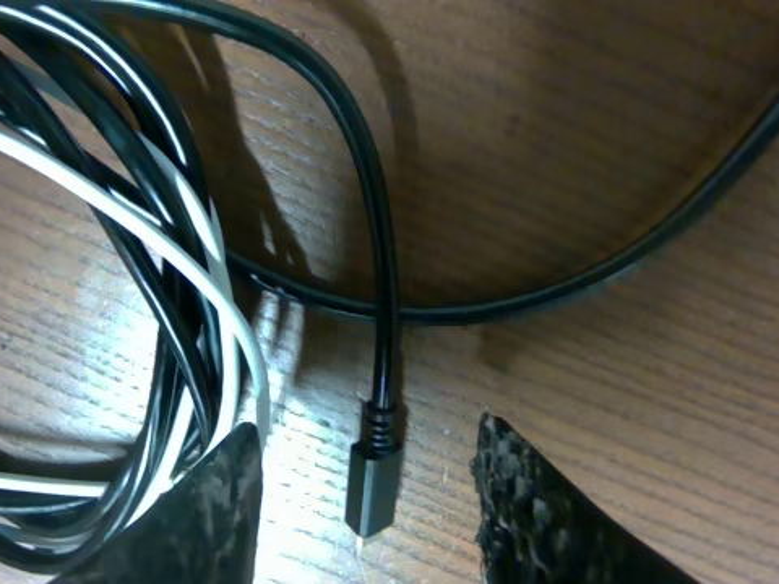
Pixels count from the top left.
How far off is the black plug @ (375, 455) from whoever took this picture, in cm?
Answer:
10.7 cm
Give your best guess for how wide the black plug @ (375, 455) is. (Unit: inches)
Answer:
0.4 in
